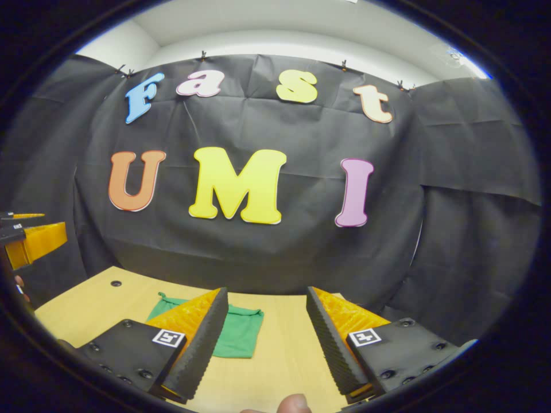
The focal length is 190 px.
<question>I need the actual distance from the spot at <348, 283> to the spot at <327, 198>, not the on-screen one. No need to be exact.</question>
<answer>Just about 45 centimetres.</answer>
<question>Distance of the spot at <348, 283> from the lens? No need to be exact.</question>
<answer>73 centimetres.</answer>
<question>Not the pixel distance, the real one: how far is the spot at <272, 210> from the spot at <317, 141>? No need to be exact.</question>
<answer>Close to 37 centimetres.</answer>
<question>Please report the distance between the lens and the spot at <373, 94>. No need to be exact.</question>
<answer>It's roughly 75 centimetres from the lens.</answer>
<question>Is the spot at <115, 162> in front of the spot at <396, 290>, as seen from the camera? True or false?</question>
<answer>true</answer>
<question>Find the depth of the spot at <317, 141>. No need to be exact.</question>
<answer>72 centimetres from the camera.</answer>
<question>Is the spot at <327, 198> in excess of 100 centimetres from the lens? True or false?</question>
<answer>false</answer>
